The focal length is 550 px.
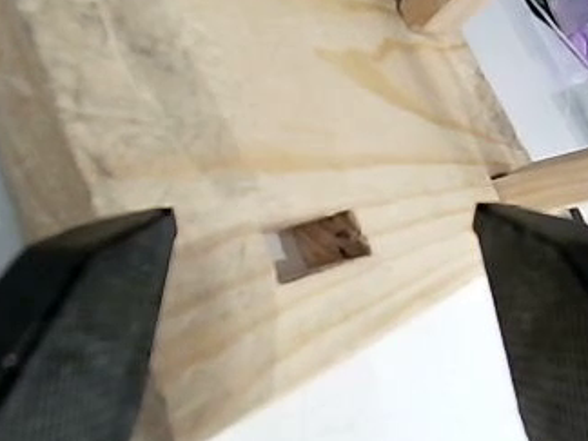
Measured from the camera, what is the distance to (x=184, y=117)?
117 mm

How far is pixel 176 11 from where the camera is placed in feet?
0.423

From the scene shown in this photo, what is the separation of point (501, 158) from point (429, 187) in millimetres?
75

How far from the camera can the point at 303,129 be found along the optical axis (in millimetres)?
144

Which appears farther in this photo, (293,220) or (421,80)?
(421,80)

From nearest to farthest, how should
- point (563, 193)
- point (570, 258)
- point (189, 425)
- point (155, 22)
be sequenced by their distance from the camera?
point (570, 258) → point (189, 425) → point (155, 22) → point (563, 193)

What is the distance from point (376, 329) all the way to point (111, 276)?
76 millimetres

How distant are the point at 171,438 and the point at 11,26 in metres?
0.079

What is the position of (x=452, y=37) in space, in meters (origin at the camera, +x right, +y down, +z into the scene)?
(0.076, -0.088, 0.260)

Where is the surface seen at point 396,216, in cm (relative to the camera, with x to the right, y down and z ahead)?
(3.0, -0.1, 15.9)

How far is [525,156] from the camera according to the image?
0.261m

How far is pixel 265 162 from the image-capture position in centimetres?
12.9

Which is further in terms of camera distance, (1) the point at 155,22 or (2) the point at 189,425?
(1) the point at 155,22

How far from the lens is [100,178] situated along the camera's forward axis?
99 millimetres

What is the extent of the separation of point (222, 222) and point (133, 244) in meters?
0.031

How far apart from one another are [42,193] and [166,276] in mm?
28

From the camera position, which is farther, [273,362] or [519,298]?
[273,362]

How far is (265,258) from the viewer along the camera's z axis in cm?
11.8

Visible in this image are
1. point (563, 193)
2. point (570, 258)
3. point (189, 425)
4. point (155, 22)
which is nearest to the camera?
point (570, 258)

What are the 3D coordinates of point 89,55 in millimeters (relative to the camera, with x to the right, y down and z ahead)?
(-40, -32, 107)

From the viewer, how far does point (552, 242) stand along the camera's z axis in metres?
0.075

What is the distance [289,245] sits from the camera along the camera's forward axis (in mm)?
127

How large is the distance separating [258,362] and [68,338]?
1.91 inches
